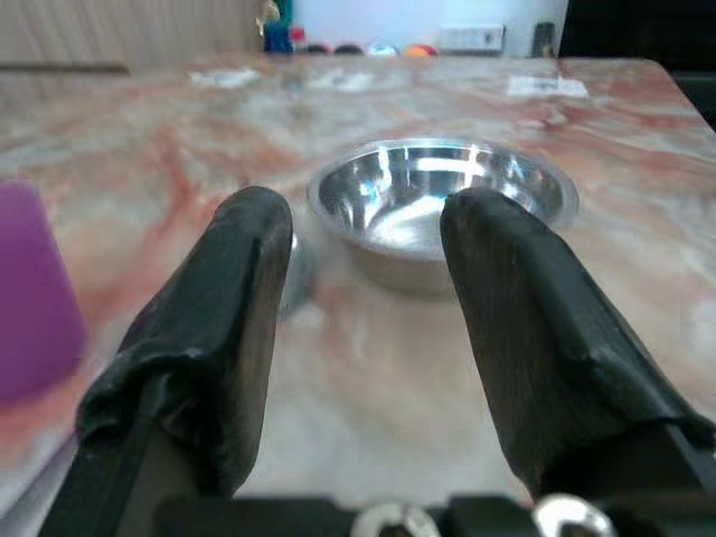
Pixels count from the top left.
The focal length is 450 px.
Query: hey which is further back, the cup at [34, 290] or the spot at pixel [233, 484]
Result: cup at [34, 290]
